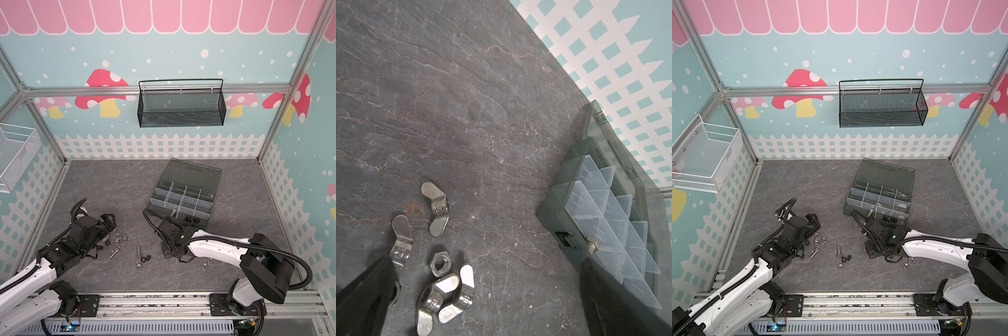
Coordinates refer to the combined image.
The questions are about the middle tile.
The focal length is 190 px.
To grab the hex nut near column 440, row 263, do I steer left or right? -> left
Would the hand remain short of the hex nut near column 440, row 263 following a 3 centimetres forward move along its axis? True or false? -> True.
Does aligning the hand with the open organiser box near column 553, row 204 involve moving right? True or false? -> True.
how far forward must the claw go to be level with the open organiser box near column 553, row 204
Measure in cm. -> 16.3
